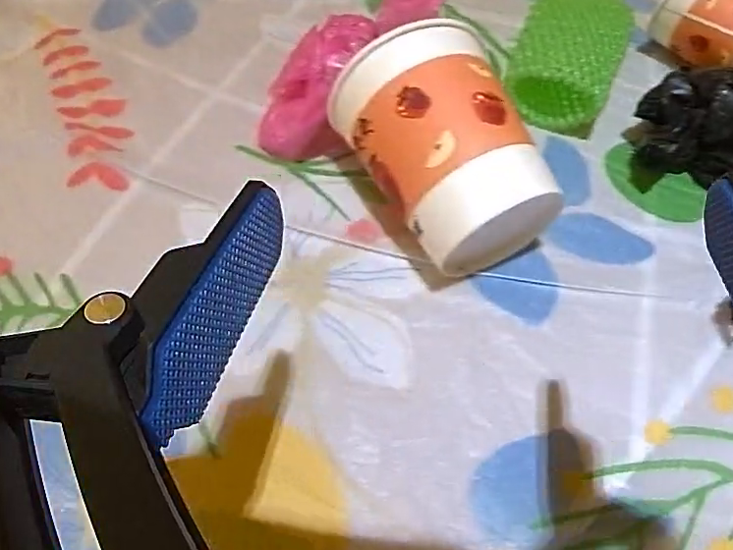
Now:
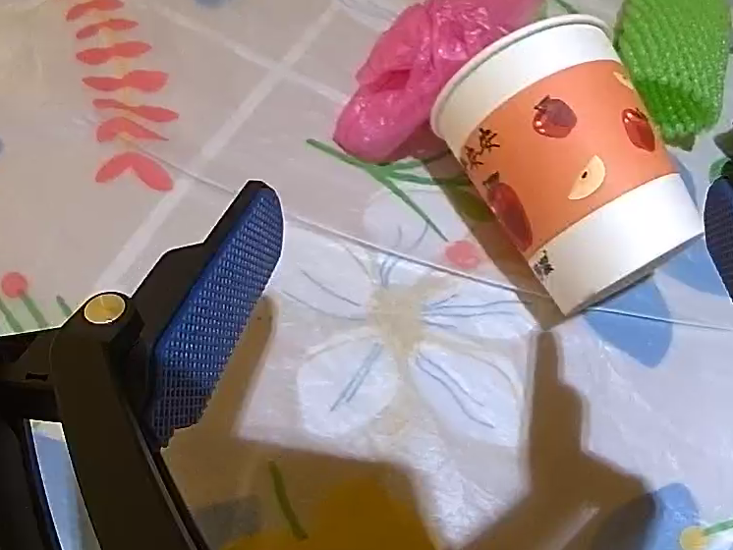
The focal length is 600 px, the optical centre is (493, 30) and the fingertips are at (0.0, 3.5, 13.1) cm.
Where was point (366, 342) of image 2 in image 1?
[276, 302]
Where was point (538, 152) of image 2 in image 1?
[401, 132]
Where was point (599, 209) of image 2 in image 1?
[450, 174]
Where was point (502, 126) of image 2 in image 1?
[374, 114]
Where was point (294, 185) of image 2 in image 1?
[224, 180]
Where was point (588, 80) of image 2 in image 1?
[442, 70]
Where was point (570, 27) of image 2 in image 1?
[433, 29]
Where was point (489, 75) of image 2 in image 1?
[363, 73]
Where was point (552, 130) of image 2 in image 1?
[411, 112]
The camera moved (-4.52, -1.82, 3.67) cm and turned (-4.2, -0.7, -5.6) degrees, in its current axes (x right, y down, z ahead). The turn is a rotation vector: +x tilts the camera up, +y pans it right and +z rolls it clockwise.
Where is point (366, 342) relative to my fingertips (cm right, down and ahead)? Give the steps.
Same point in image 1: (276, 302)
Lens distortion: significant, but it mostly cancels in the depth
Without the rotation = (276, 302) rotated by (4.2, 0.7, 5.6) degrees = (268, 229)
Disparity in y = 229 - 342 = -113 px
Pixels from centre = 229 - 30 = 199 px
Depth = (focal length · move down - pixels from centre · move ahead) / disparity = (600 · (-1.82) - 199 · 3.67) / (-113) = (-1092 - 730.33) / (-113) = -1822.33 / (-113) = 16.1 cm
Right of the camera ≈ -3.9 cm
Down from the camera ≈ 9.5 cm
From the fingertips = (right, down, depth) - fingertips = (-3.9, 9.5, 16.1) - (0.0, 3.5, 13.1) = (-3.9, 6.0, 3.0) cm
If I closed now, would that point be between the fingertips? no
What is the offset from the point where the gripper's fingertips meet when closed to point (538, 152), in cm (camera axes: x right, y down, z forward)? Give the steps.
Same point in image 1: (401, 132)
Lens distortion: small
Without the rotation = (401, 132) rotated by (4.2, 0.7, 5.6) degrees = (402, 78)
Disparity in x = 402 - 538 = -136 px
Pixels from centre = 402 - 493 = -91 px
Depth = (focal length · move right - pixels from centre · move ahead) / disparity = (600 · (-4.52) - (-91) · 3.67) / (-136) = (-2712 - (-333.97)) / (-136) = -2378.03 / (-136) = 17.5 cm
Right of the camera = (x - centre x) · depth / focal length = (538 - 493) · 17.5 / 600 = 1.3 cm
Down from the camera = (y - centre y) · depth / focal length = (152 - 30) · 17.5 / 600 = 3.6 cm
From the fingertips = (right, down, depth) - fingertips = (1.3, 3.6, 17.5) - (0.0, 3.5, 13.1) = (1.3, 0.1, 4.4) cm
If I closed now, would that point be between the fingertips? no
